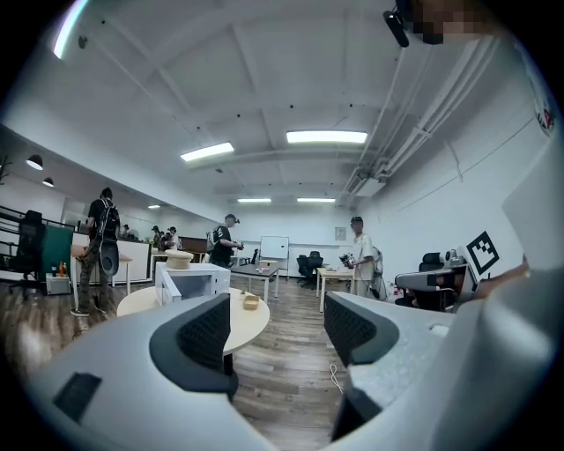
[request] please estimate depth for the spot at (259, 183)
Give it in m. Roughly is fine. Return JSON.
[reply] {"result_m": 4.7}
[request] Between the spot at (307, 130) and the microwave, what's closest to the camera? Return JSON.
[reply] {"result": "microwave"}
